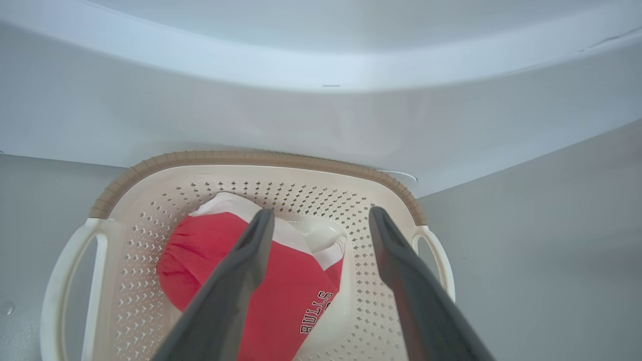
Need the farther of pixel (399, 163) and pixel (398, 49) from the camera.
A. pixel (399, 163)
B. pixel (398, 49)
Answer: A
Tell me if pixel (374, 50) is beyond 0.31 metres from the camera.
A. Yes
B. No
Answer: B
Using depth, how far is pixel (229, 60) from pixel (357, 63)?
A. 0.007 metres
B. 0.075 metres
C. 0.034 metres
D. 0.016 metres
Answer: B
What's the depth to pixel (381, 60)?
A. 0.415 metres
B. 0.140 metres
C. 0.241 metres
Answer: B
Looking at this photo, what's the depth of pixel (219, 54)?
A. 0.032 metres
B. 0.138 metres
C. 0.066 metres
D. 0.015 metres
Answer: B
